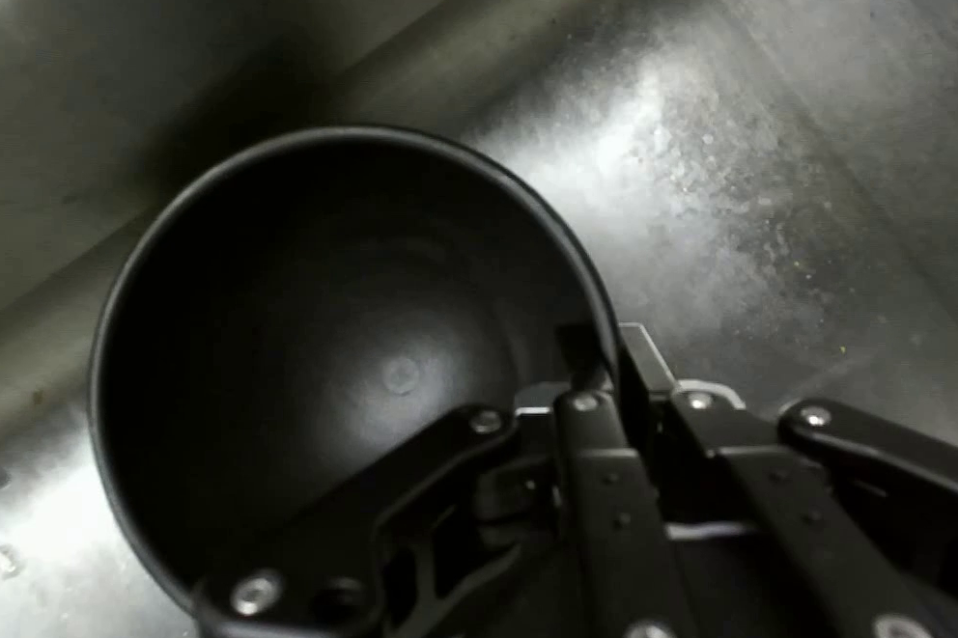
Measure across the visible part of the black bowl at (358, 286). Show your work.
True span ~ 11.3 cm
Opposite edges: (96, 446), (542, 201)
Apparent span = sqrt((542 - 96)**2 + (446 - 201)**2) = 509 px
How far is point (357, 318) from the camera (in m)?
0.205
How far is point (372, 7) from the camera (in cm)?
17.7
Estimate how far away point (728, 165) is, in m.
0.211
